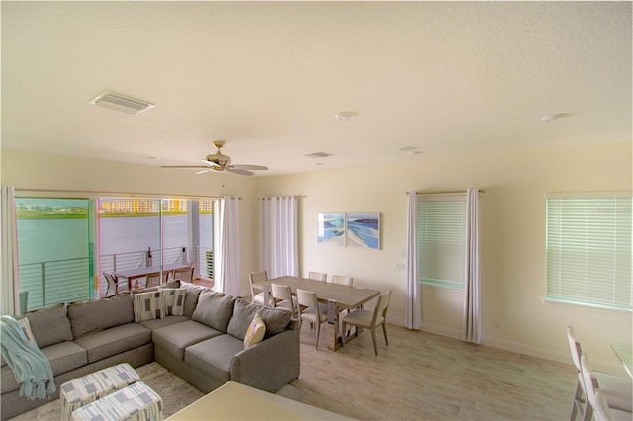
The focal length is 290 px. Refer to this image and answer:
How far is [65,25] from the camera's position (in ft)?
4.01

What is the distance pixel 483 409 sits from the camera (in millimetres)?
2840

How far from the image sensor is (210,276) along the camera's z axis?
697 cm

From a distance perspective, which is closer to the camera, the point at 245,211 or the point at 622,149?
the point at 622,149

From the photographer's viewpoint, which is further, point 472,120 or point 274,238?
point 274,238

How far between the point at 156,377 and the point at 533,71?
4419mm

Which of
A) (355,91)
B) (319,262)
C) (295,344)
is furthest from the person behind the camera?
(319,262)

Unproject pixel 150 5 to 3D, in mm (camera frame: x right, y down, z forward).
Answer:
(-628, -778, 1104)

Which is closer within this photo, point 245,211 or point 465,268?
point 465,268

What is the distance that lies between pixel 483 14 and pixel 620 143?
3.58 meters

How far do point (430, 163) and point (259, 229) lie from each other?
4.00 meters

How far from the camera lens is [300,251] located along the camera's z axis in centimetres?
621

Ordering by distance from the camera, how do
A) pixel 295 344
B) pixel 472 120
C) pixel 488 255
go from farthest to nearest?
pixel 488 255
pixel 295 344
pixel 472 120

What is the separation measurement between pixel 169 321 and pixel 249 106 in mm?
3280

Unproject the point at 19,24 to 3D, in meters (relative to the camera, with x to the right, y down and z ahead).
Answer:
(-1.23, -0.77, 1.21)

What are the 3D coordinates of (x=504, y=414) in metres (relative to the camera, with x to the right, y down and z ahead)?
(1.79, 1.94, 2.76)

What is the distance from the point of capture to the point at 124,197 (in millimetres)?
4777

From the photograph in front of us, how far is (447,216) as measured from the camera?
14.8 ft

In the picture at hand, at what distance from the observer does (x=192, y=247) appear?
6910 mm

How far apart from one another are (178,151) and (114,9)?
2.88m

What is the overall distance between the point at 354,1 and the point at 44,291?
5.44m

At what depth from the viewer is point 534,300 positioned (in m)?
3.87

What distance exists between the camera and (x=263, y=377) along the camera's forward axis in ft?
9.76
